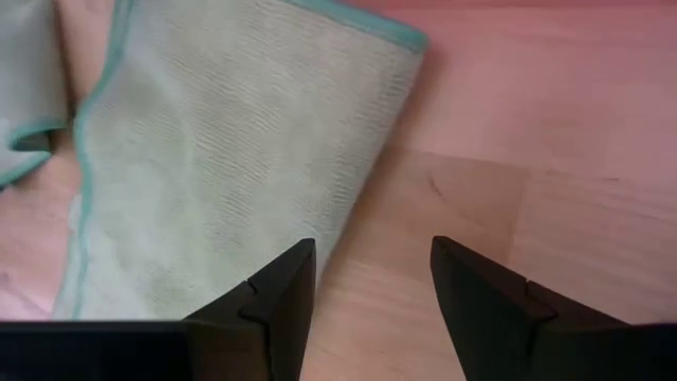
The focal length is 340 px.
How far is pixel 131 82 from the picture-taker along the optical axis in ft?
0.627

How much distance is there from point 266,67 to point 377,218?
0.262ft

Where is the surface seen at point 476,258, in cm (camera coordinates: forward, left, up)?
(8.7, -3.5, -1.7)

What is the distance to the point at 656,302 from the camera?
0.308 feet

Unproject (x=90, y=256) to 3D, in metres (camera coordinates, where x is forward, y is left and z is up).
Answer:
(0.242, 0.179, -0.046)

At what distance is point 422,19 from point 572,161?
0.065 meters

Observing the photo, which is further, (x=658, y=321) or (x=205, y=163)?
(x=205, y=163)

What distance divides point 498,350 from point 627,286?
57mm

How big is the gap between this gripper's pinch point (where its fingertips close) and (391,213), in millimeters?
23

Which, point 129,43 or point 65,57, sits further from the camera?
point 65,57

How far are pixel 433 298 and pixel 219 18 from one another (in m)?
0.151

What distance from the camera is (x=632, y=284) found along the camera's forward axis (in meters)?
0.096

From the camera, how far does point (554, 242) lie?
104 mm

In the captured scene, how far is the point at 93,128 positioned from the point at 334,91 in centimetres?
17.7

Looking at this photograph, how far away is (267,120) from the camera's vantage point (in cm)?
14.9

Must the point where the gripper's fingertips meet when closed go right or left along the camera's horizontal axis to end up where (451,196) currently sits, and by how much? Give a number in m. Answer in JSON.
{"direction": "right", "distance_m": 0.028}

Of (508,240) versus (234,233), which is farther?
(234,233)

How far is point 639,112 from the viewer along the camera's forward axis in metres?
0.090

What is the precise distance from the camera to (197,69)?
16.6 centimetres

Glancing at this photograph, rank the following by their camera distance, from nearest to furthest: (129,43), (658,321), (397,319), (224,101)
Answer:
(658,321) → (397,319) → (224,101) → (129,43)

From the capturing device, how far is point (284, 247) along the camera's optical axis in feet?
0.507

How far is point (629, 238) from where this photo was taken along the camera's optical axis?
95 mm

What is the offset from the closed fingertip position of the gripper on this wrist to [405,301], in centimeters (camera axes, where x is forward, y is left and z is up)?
(2.1, -1.5, -2.3)

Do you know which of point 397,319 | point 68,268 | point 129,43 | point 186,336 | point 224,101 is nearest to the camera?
point 186,336

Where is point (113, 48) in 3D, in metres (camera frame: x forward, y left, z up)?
(0.196, 0.131, 0.083)

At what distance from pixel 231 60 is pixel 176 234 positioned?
0.100 meters

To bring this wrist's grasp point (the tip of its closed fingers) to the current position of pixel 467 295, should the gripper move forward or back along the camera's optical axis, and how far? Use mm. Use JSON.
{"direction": "back", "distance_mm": 28}
